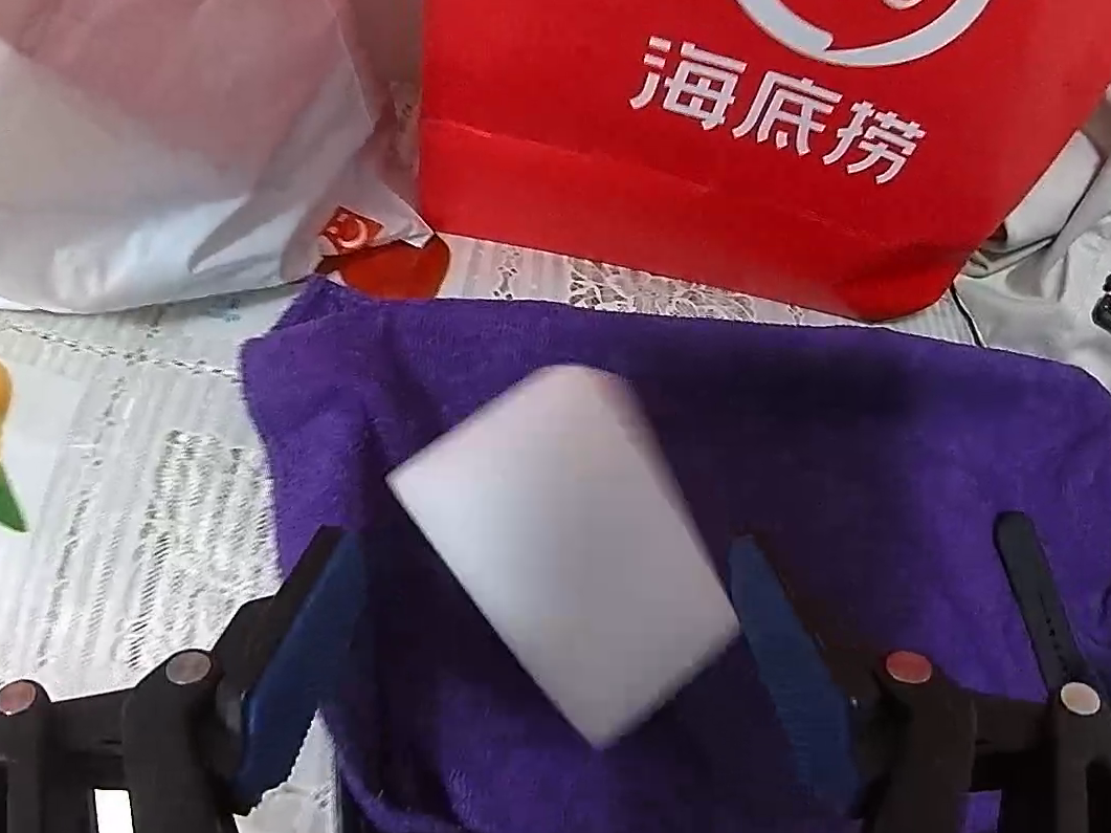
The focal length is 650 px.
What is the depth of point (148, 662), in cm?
14.5
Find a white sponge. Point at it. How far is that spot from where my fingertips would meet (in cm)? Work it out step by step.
Where the fingertips would meet: pixel (546, 539), depth: about 13.1 cm
White sponge: pixel (549, 502), depth: about 14.3 cm
Ahead = object depth - fingertip depth = 14.3 - 13.1 = 1.2 cm
Right of the fingertips: about 0.1 cm
Down from the fingertips: about -0.5 cm
Distance = sqrt(ahead^2 + right^2 + down^2) = sqrt(1.2^2 + 0.1^2 + (-0.5)^2) = 1.3 cm
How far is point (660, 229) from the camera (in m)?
0.23
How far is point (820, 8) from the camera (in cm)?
14.7
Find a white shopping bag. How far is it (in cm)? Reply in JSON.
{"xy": [61, 38], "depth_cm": 9.2}
